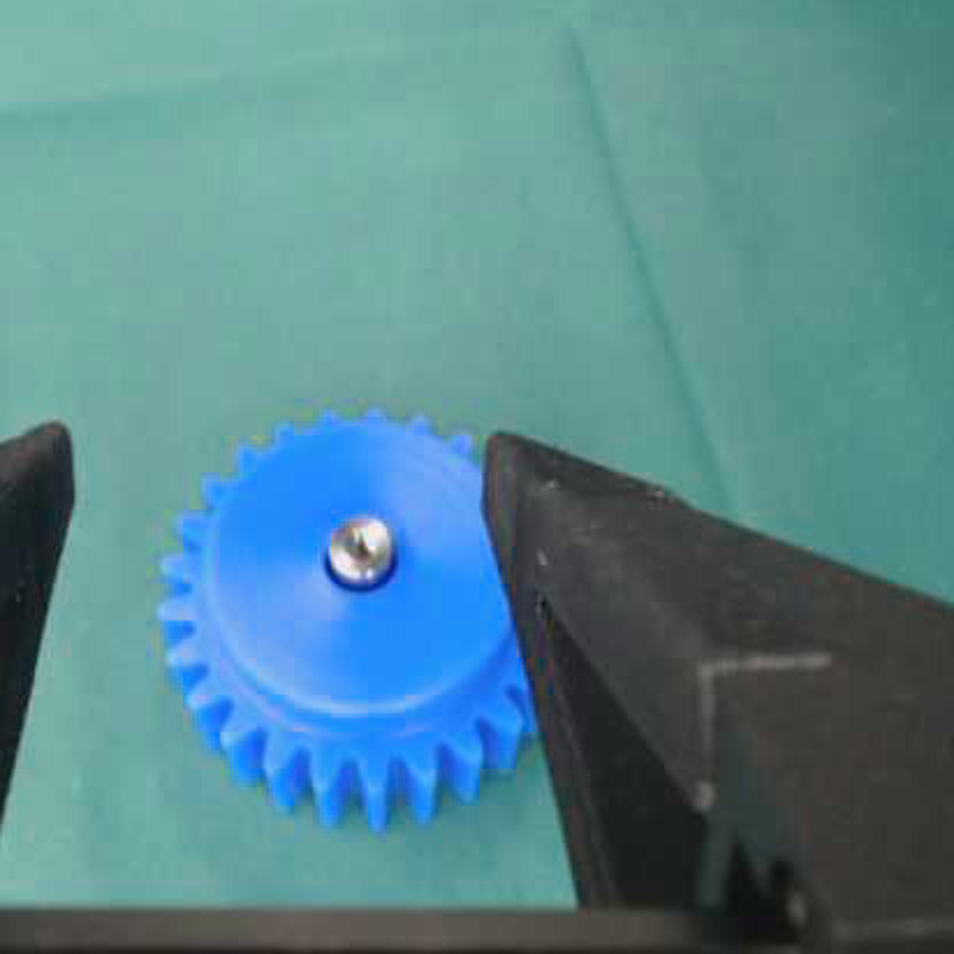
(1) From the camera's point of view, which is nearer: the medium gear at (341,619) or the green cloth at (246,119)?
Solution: The medium gear
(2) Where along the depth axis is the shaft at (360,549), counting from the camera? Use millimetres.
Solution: 274 millimetres
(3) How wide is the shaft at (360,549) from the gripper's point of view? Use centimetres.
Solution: 1.2 centimetres
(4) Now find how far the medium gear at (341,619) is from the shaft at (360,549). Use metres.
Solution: 0.013 metres
